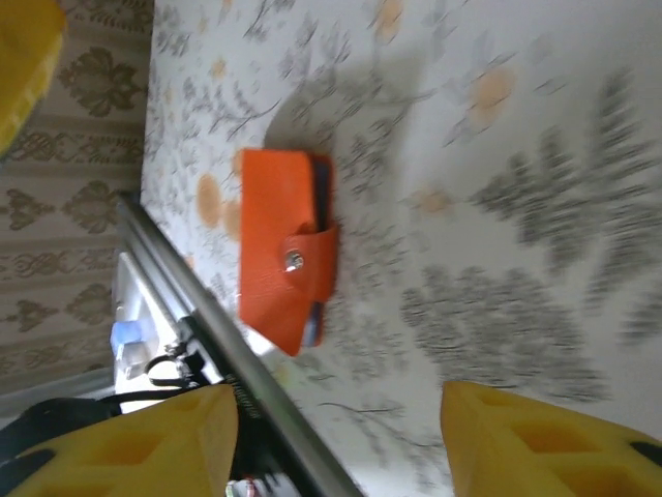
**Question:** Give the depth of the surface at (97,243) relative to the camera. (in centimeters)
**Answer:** 49cm

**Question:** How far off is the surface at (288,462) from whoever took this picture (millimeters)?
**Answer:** 248mm

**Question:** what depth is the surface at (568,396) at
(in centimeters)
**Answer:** 13cm

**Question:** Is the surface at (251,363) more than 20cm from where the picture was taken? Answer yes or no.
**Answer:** yes

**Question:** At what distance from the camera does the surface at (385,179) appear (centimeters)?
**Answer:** 17cm

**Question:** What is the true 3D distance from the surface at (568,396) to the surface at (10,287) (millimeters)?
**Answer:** 550mm

